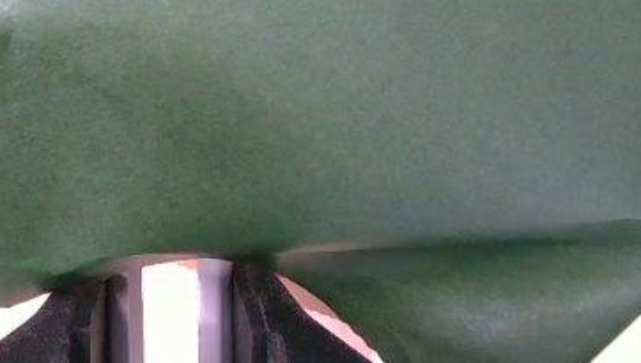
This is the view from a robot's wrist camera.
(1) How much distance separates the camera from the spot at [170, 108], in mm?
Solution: It's roughly 114 mm from the lens.
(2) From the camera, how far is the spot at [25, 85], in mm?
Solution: Approximately 111 mm.
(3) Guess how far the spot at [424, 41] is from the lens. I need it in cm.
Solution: About 12.6 cm from the camera.
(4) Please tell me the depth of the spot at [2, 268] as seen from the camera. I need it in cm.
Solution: Roughly 11.4 cm from the viewpoint.
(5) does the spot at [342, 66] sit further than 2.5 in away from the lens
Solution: yes
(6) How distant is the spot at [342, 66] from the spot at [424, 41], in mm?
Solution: I get 14 mm.
